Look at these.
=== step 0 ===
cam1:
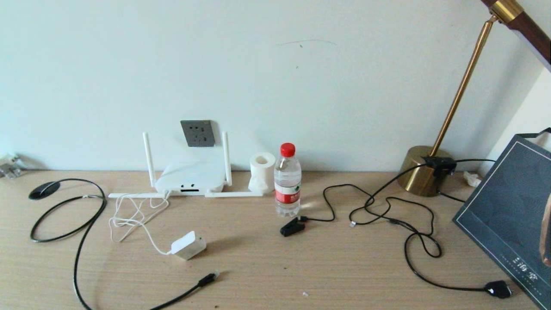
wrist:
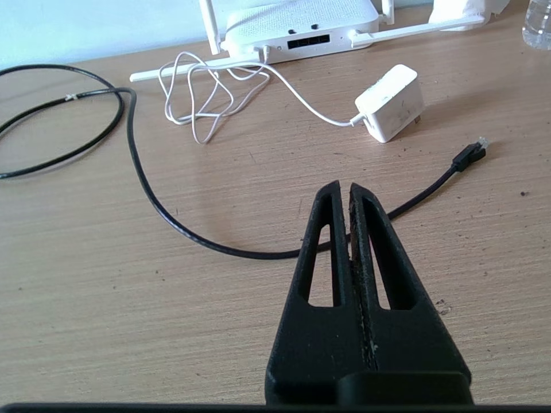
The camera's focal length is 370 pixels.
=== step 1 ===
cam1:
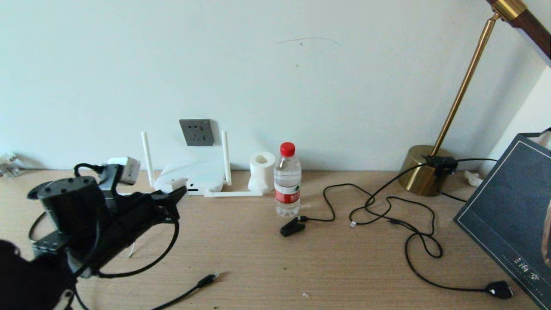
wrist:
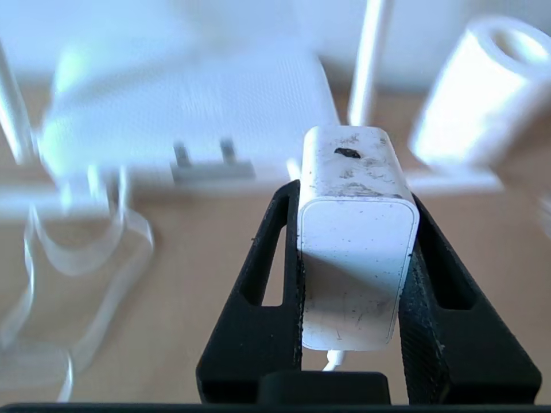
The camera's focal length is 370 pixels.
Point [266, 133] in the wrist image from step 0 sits 391mm from the camera.
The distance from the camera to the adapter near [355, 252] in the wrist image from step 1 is 96mm.
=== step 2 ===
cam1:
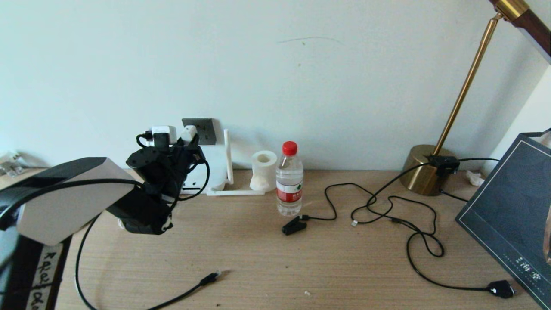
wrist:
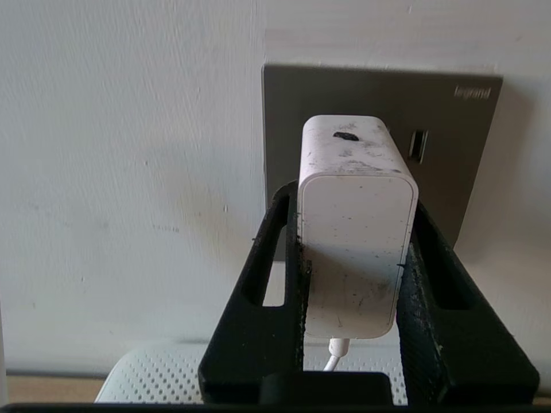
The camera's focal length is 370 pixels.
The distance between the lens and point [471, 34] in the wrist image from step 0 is 438mm.
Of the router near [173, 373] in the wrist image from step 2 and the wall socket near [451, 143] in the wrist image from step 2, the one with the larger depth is the router.
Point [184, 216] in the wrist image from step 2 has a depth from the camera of 191mm.
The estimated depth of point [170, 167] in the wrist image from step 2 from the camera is 181mm.
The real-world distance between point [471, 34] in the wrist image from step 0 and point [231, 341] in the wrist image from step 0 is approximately 445mm.
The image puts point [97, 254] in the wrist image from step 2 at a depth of 207mm.
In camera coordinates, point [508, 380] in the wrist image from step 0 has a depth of 200mm.
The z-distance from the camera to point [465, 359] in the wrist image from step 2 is 66mm.
